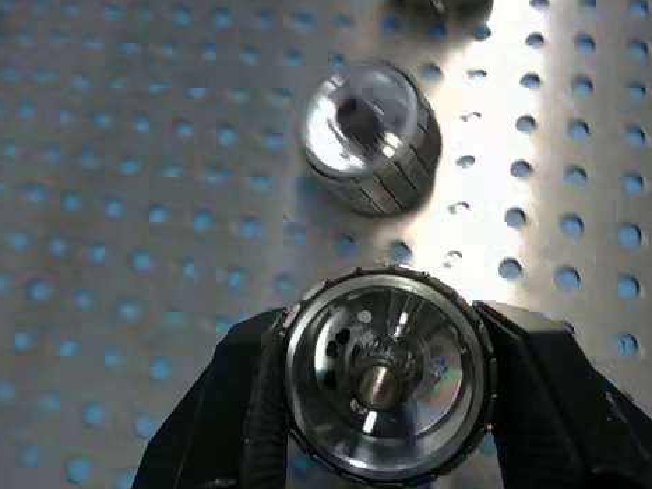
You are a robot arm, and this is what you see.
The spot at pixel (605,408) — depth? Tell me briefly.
Maybe 6.9 cm.
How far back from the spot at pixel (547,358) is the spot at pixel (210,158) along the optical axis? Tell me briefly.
8.5 cm more distance.
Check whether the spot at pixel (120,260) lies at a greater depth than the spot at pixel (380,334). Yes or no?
yes
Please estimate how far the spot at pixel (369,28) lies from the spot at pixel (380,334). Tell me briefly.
Straight line: 10.8 cm.
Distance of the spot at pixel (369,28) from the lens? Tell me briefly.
Around 16.7 cm.
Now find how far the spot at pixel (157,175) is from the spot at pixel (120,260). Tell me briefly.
I'd say 2.7 cm.
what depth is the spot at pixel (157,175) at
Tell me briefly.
I'd say 16.4 cm.
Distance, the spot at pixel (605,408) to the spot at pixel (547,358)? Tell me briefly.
That's roughly 1.1 cm.
